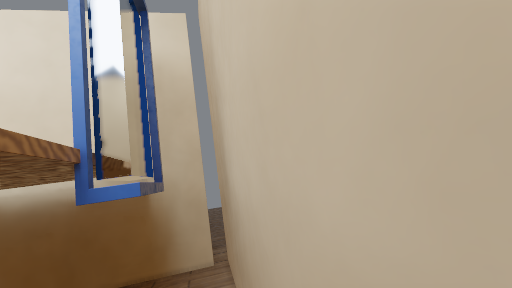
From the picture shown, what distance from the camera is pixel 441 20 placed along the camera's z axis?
8.9 centimetres

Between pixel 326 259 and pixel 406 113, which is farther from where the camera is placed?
pixel 326 259

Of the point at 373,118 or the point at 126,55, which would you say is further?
the point at 126,55

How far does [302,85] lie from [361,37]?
81 mm

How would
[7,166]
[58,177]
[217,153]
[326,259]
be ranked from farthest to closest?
[217,153]
[58,177]
[7,166]
[326,259]

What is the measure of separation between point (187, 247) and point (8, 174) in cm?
103.7

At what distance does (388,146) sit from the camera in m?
0.121

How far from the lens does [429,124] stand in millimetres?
98

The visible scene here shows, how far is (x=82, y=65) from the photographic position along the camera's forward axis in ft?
2.749

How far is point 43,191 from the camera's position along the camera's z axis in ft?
4.690

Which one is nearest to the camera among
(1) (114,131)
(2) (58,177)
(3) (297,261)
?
(3) (297,261)

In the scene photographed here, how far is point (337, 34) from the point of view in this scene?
152 mm

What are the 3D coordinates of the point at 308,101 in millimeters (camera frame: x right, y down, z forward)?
(46, -37, 202)

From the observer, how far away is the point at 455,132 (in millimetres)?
89

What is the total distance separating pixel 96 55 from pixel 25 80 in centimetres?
106.3

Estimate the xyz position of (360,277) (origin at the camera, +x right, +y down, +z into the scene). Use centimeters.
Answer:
(7.1, 9.1, 15.7)

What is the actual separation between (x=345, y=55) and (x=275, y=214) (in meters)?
0.254

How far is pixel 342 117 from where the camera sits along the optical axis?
0.157 meters

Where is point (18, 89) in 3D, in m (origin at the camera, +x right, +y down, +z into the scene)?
(-1.538, -0.353, 1.490)

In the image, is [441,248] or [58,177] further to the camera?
[58,177]

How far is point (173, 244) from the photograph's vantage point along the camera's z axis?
1536mm

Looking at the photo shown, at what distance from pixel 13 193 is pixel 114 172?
110.4cm

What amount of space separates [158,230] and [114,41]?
1.159m
